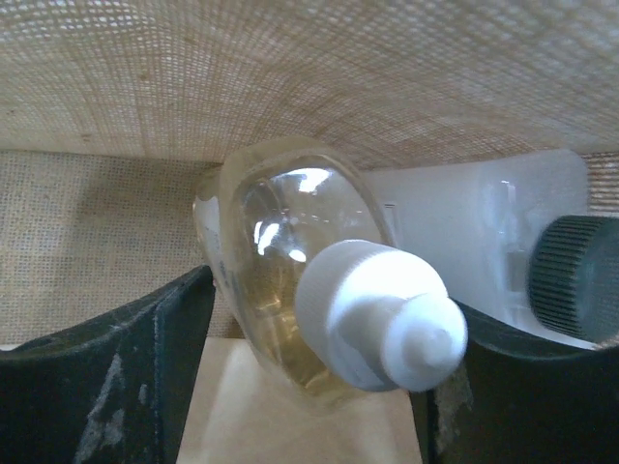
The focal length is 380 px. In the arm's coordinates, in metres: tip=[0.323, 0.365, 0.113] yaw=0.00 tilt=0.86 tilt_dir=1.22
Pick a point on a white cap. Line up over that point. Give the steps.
White cap: pixel (379, 319)
Where the gripper would land: (254, 243)
Offset right in the picture: about -0.012 m (measured parallel to the ground, though from here the point appears right of the landing spot)
Offset up in the picture: about 0.005 m (measured parallel to the ground, though from here the point appears below the landing spot)
Picture right, in the arm's axes = (cos(yaw), sin(yaw)) = (cos(0.00), sin(0.00)) = (1.000, 0.000)
Picture up, in the arm's axes = (-sin(yaw), cos(yaw)) = (0.000, 1.000)
Move = offset right * picture right + offset up * picture up = -0.012 * (1.000, 0.000) + 0.005 * (0.000, 1.000) = (-0.012, 0.005) m
Goal = tip + move = (0.323, 0.365) + (-0.012, 0.005) = (0.311, 0.370) m
Distance to move = sqrt((-0.012)^2 + 0.005^2) = 0.013 m
Lined up before the move (within 0.02 m)? 0.013 < 0.02, so yes
